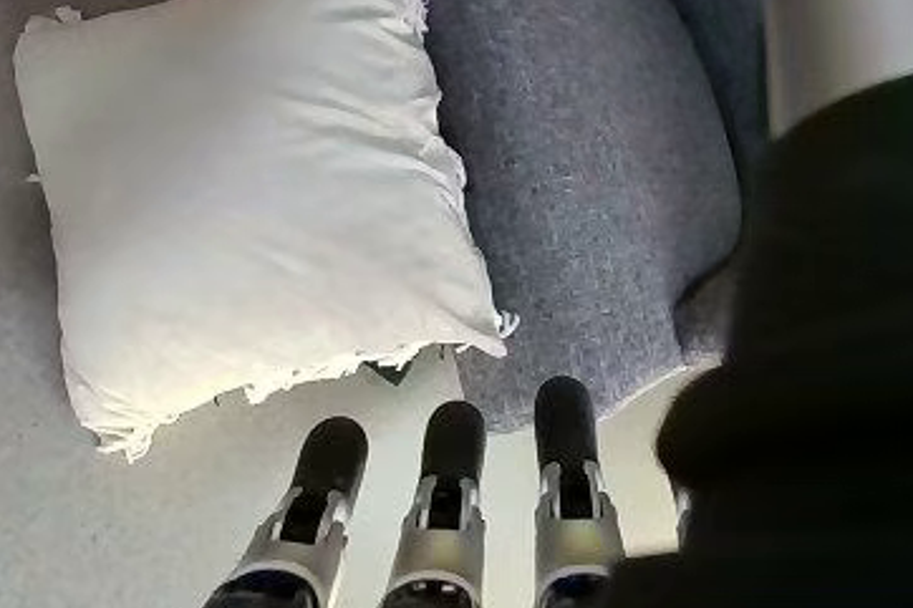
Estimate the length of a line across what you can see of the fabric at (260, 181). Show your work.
True size ≈ 31.5 cm
Edge pixels: (54, 230), (440, 140)
Size in pixels = √((440 − 54)² + (230 − 140)²) = 396 px
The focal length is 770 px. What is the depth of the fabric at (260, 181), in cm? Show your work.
Depth = focal length × true size ÷ size in pixels = 770 × 31.5 ÷ 396 = 61.2 cm
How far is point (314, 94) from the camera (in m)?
0.596
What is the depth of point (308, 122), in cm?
59.2
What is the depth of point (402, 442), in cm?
90.7
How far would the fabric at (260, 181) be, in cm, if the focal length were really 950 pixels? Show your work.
Depth = focal length × true size ÷ size in pixels = 950 × 31.5 ÷ 396 = 75.6 cm
